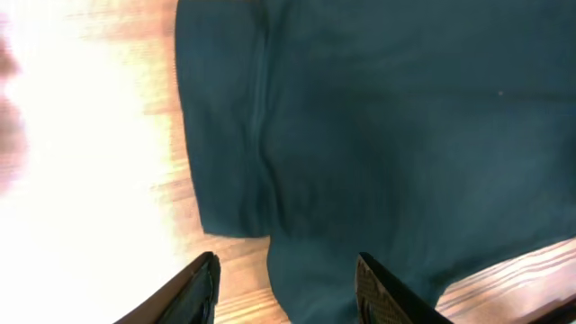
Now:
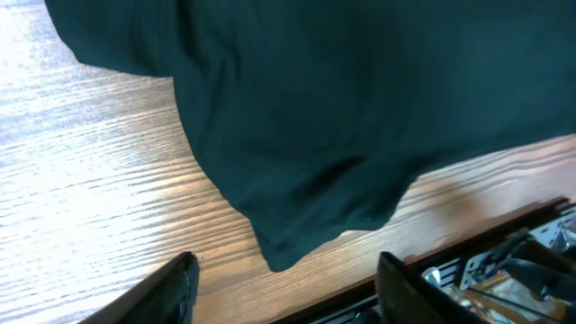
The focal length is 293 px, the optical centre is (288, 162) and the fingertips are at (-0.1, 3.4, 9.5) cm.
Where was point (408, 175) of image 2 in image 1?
[436, 287]
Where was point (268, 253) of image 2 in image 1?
out of view
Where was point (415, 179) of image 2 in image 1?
[443, 291]
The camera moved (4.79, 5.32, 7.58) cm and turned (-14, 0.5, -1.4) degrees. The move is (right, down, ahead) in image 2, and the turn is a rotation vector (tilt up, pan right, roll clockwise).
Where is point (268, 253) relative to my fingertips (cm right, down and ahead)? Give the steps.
Same point in image 1: out of view, so can't triangulate
Depth ≈ 26.8 cm
Right of the camera = (x − centre x) × depth / focal length = (268 − 288) × 26.8 / 293 = -1.8 cm
Down from the camera = (y − centre y) × depth / focal length = (253 − 162) × 26.8 / 293 = 8.3 cm
Offset = (right, down, depth) − fingertips = (-1.8, 8.3, 26.8) − (-0.1, 3.4, 9.5) = (-1.7, 4.9, 17.3) cm
Between the fingers? no
